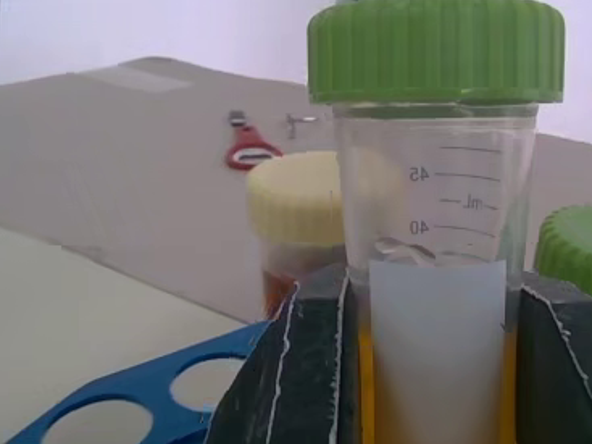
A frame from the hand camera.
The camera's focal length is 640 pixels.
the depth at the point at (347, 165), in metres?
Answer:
0.08
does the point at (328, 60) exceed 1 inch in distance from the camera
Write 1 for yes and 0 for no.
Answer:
1
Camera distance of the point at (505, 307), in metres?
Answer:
0.08
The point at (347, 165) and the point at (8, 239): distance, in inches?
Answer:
13
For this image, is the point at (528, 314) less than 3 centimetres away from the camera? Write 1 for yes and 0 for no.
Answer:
0
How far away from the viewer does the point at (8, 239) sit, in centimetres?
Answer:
36
